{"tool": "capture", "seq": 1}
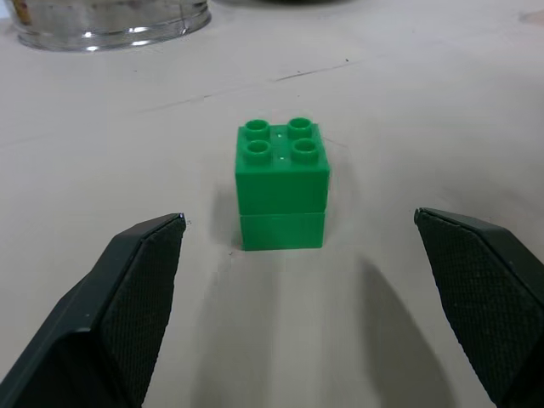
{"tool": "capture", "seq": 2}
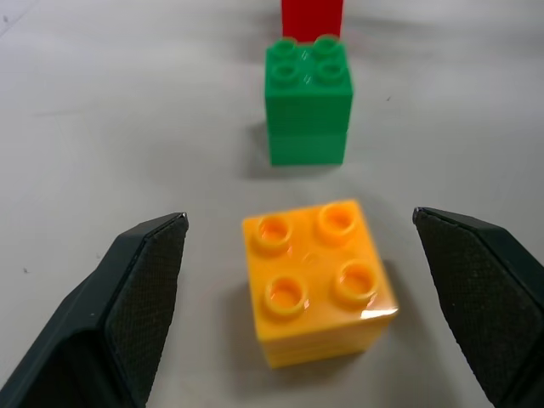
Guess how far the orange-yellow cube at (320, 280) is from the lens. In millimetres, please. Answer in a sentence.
The photo places the orange-yellow cube at (320, 280) at a depth of 83 millimetres.
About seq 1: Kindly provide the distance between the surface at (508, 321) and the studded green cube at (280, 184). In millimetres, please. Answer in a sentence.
The vector from the surface at (508, 321) to the studded green cube at (280, 184) has a length of 69 millimetres.
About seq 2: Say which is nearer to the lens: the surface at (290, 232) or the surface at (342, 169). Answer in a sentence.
For the surface at (290, 232) versus the surface at (342, 169), closer to the camera is the surface at (290, 232).
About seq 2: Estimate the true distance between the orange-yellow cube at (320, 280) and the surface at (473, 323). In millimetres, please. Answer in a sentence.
The distance of the orange-yellow cube at (320, 280) from the surface at (473, 323) is about 35 millimetres.
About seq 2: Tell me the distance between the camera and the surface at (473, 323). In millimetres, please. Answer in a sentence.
The depth of the surface at (473, 323) is 73 millimetres.
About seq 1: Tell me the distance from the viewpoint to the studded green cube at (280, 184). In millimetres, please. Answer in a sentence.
Looking through the camera, the studded green cube at (280, 184) is about 110 millimetres away.
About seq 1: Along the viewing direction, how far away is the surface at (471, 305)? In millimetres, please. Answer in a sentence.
The surface at (471, 305) is at a depth of 75 millimetres.
